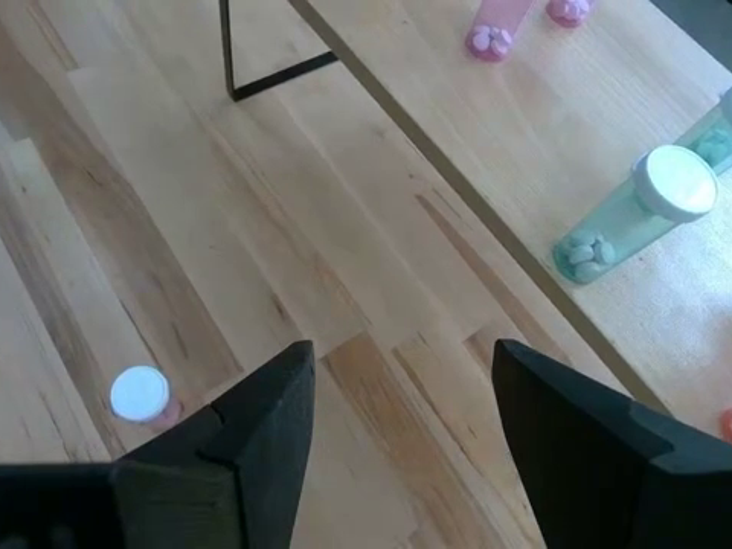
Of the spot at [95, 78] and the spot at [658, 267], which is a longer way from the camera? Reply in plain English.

The farther one is the spot at [95, 78].

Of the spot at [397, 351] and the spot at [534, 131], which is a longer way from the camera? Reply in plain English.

The farther one is the spot at [397, 351].

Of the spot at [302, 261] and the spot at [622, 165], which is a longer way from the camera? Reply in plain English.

The farther one is the spot at [302, 261].

